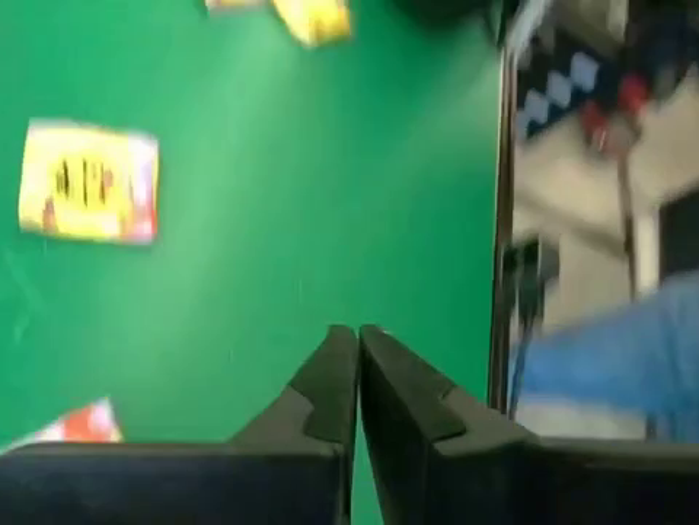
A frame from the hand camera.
The camera sees the spot at pixel x=153, y=263 at a depth of 31.1cm.
The distance separating the spot at pixel x=153, y=263 and the spot at pixel x=67, y=206 is roughly 6.5cm.
The camera sees the spot at pixel x=67, y=206 at a depth of 29.3cm.
The distance from the camera to the spot at pixel x=516, y=308 is 44.9cm.
The camera depth at the spot at pixel x=552, y=67 is 71.9cm.
